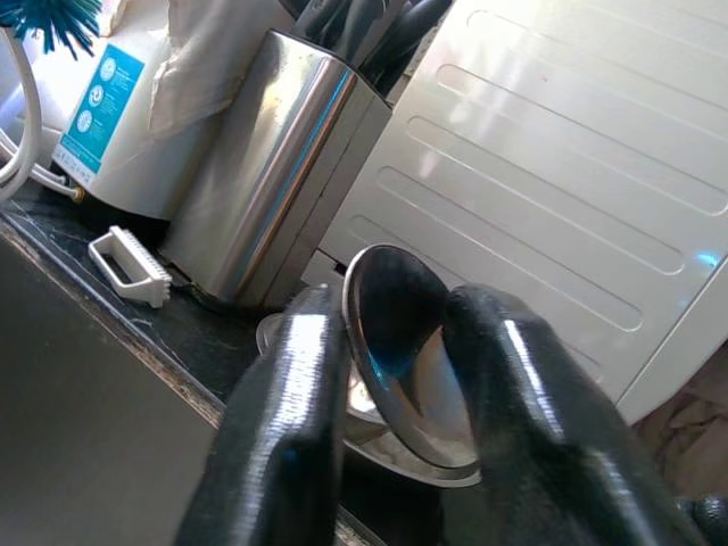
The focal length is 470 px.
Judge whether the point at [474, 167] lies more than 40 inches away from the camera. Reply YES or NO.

NO.

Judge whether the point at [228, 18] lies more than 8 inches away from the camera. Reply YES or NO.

YES.

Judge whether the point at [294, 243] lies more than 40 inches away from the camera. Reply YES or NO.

NO.

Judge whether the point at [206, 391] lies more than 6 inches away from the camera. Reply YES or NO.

YES.

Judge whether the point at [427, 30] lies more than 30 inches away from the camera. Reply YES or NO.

NO.

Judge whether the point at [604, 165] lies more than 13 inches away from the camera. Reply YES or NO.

YES.

